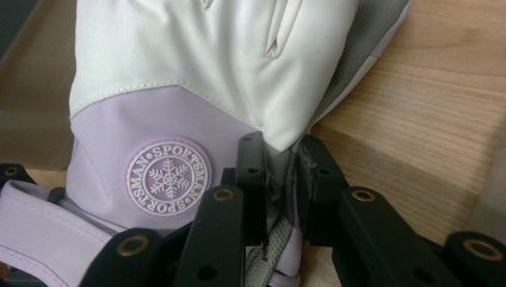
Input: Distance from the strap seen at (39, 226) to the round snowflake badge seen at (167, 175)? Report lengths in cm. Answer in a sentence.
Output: A straight line from the round snowflake badge seen at (167, 175) to the strap seen at (39, 226) would be 4.7 cm long.
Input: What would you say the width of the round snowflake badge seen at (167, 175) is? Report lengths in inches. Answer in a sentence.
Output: The width across the round snowflake badge seen at (167, 175) works out to 1.2 in.
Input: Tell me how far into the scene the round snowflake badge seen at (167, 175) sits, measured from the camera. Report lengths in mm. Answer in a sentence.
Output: The camera is separated from the round snowflake badge seen at (167, 175) by 94 mm.
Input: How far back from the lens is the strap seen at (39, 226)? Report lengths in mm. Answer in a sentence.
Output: From the lens, the strap seen at (39, 226) is about 90 mm away.
